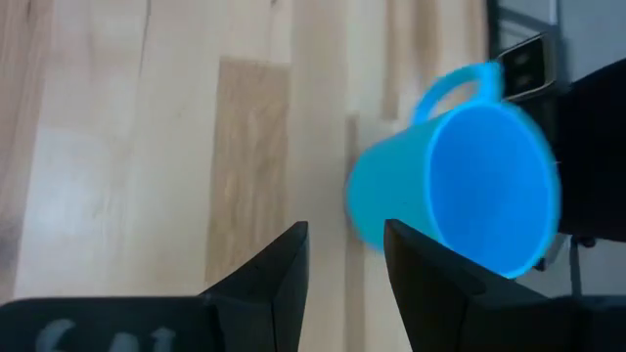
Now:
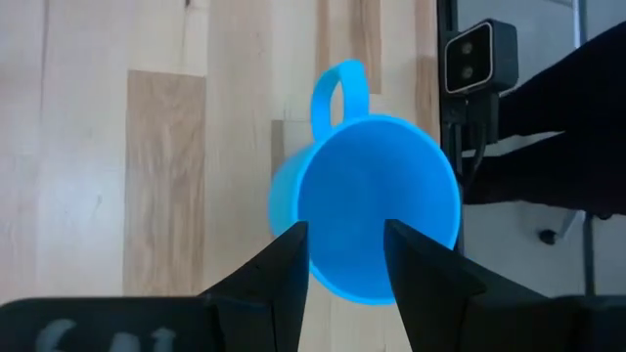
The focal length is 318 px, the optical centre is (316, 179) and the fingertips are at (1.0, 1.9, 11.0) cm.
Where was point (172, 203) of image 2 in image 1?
[256, 188]
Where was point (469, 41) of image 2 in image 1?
[524, 52]
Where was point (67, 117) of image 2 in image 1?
[161, 99]
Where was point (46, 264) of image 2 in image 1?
[133, 249]
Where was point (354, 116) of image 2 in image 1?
[475, 100]
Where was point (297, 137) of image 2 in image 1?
[369, 132]
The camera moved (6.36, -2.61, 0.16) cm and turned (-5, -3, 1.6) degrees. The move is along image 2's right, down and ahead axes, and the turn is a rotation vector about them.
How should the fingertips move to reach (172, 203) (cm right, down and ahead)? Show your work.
In image 1: (256, 188)
Lens distortion: small
Without the rotation = (256, 188) rotated by (5, 3, -1.6) degrees = (273, 162)
Parallax in x = 273 - 172 = 101 px
Pixels from centre = 273 - 316 = -43 px
Depth = (focal length * move right - pixels from centre * move ahead) / parallax = (318 * 6.36 - (-43) * 0.16) / 101 = (2022.48 - (-6.88)) / 101 = 2029.36 / 101 = 20.1 cm
Right of the camera = (x - centre x) * depth / focal length = (172 - 316) * 20.1 / 318 = -9.1 cm
Down from the camera = (y - centre y) * depth / focal length = (203 - 179) * 20.1 / 318 = 1.5 cm
Offset = (right, down, depth) - fingertips = (-9.1, 1.5, 20.1) - (1.0, 1.9, 11.0) = (-10.1, -0.4, 9.1) cm
If I closed now, would that point be between the fingertips? no
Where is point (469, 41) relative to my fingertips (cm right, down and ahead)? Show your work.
In image 1: (524, 52)
Lens distortion: small
Without the rotation = (524, 52) rotated by (5, 3, -1.6) degrees = (554, 6)
Parallax in x = 554 - 469 = 85 px
Pixels from centre = 554 - 316 = 238 px
Depth = (focal length * move right - pixels from centre * move ahead) / parallax = (318 * 6.36 - 238 * 0.16) / 85 = (2022.48 - 38.08) / 85 = 1984.4 / 85 = 23.3 cm
Right of the camera ~ 11.4 cm
Down from the camera ~ -10.2 cm
Offset = (right, down, depth) - fingertips = (11.4, -10.2, 23.3) - (1.0, 1.9, 11.0) = (10.4, -12.1, 12.3) cm
If I closed now, would that point be between the fingertips? no
